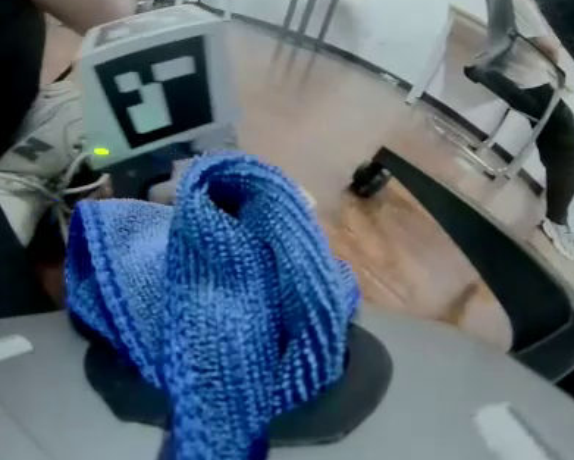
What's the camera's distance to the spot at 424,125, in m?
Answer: I'd say 1.072 m.
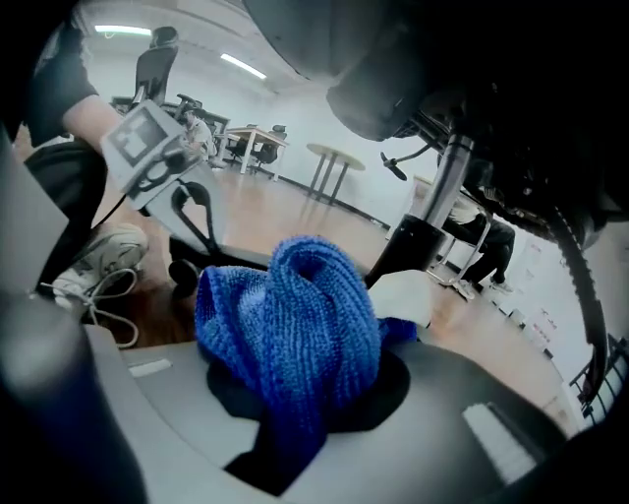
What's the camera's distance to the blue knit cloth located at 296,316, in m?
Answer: I'd say 0.054 m.
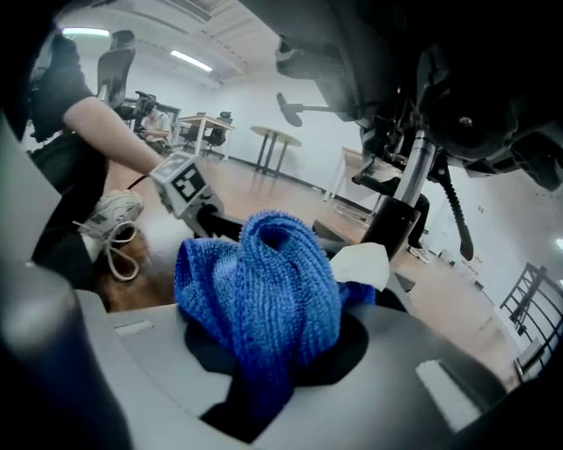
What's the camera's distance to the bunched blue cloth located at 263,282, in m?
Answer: I'd say 0.057 m.
